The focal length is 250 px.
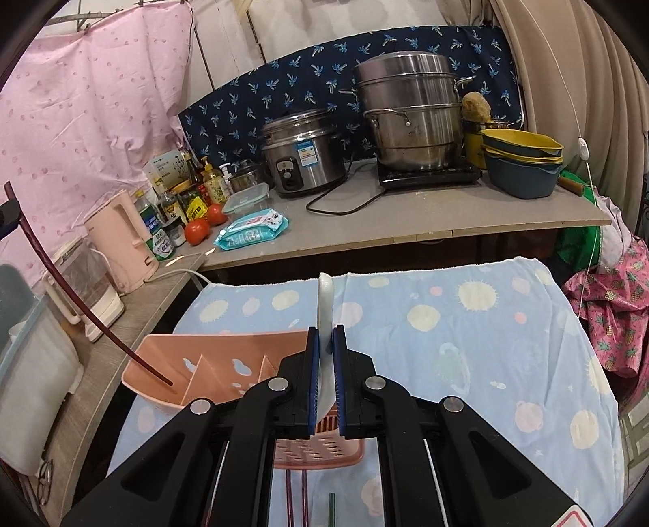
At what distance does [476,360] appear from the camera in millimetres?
246

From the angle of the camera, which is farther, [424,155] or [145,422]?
[424,155]

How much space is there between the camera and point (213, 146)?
988mm

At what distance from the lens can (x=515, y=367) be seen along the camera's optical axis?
218mm

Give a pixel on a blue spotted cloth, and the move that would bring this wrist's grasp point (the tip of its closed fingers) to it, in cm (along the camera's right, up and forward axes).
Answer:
[466, 324], offset (18.2, -3.1, 16.0)

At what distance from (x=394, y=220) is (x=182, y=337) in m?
0.448

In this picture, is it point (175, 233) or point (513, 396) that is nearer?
point (513, 396)

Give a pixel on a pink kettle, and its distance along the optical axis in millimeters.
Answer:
[121,239], 485 millimeters

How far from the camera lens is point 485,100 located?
0.513 metres

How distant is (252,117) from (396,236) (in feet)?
2.770

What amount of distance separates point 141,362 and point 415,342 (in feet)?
0.986

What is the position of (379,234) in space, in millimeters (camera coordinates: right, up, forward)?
(104, 75, 478)

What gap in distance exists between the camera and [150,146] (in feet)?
2.571

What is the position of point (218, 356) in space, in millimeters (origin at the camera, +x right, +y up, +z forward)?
(-91, -71, 192)

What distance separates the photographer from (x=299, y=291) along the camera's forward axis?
428 mm

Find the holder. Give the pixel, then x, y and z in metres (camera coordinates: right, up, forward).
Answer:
(211,365), at (-0.102, -0.082, 0.197)

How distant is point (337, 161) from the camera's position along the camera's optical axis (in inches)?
29.53

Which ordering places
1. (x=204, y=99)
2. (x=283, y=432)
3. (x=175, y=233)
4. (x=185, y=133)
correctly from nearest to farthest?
(x=283, y=432)
(x=175, y=233)
(x=204, y=99)
(x=185, y=133)

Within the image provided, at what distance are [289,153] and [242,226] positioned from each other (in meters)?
0.272

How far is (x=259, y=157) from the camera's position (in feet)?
3.380

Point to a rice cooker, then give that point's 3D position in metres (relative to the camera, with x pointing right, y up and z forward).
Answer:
(304, 149), at (-0.063, 0.359, 0.672)

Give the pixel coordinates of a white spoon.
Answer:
(325, 300)
